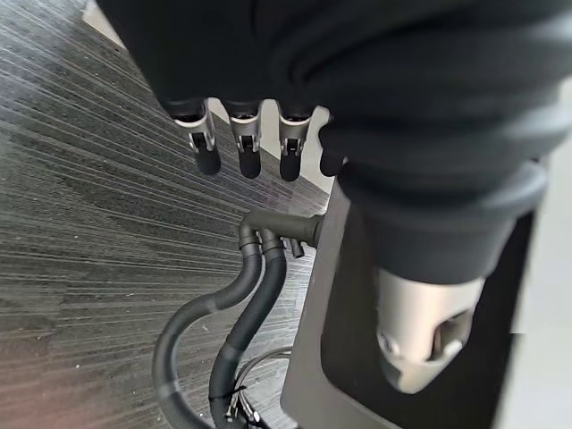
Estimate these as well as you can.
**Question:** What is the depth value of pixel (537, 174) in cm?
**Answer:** Approximately 6.5 centimeters

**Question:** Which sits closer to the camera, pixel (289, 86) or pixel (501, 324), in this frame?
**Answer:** Pixel (289, 86)

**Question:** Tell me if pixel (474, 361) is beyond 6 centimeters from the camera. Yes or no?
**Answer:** Yes

